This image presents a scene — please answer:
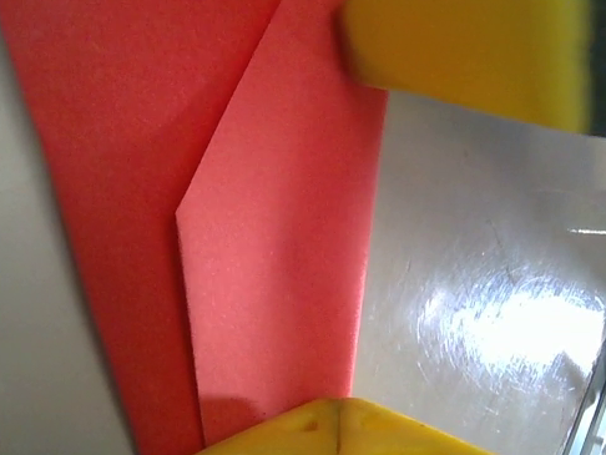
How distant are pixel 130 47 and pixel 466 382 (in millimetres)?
129

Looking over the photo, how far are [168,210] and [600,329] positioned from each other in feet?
0.902

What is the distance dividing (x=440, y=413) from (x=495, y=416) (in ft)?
0.138

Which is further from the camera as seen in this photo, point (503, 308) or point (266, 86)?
point (503, 308)

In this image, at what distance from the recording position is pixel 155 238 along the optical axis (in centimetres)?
6.7

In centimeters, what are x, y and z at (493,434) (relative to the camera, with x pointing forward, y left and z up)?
(16.3, -6.6, -7.2)

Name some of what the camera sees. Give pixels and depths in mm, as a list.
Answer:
- folded paper [281, 256]: 83 mm

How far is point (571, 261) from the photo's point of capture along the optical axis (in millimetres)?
211

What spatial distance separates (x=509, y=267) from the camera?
16.0 centimetres

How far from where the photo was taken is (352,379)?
0.339 ft

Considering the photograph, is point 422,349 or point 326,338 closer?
point 326,338

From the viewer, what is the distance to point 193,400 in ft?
0.243

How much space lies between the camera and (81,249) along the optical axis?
0.062 meters

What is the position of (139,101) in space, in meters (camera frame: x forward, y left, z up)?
(0.064, 0.021, 0.016)

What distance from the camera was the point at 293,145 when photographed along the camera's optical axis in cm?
8.3

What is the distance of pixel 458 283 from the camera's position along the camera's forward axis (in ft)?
0.444

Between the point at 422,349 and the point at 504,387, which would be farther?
the point at 504,387

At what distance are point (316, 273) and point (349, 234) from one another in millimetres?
11
